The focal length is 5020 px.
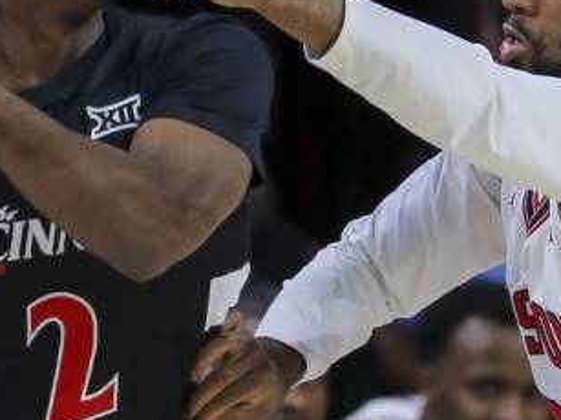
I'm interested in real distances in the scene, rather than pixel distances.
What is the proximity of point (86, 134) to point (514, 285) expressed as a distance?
0.84m

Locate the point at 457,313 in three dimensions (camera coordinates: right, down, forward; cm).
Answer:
(49, 28, 1377)

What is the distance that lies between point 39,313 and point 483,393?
5.25 metres

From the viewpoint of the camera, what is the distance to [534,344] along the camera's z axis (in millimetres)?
8577

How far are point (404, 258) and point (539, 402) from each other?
4720 millimetres

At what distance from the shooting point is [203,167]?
788cm

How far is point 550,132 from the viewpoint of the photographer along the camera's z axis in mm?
7342

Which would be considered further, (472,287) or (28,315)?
(472,287)

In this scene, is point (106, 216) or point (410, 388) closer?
point (106, 216)

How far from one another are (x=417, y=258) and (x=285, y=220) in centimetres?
1042

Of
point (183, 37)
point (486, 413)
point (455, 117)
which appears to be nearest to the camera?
point (455, 117)

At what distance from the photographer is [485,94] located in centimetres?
724

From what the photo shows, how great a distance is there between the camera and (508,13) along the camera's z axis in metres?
8.58

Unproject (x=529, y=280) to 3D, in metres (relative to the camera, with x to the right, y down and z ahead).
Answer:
(0.42, 0.12, 8.46)

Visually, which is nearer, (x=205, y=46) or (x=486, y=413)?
(x=205, y=46)

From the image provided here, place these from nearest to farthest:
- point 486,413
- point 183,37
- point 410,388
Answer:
1. point 183,37
2. point 486,413
3. point 410,388

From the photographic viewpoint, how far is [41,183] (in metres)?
7.47

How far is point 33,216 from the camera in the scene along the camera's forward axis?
8.27m

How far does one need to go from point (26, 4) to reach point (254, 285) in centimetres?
483

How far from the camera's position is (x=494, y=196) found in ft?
29.7

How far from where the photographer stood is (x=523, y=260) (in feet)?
28.1

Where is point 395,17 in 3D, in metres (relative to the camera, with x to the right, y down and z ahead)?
(0.17, -0.28, 7.28)

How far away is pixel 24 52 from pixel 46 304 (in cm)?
55
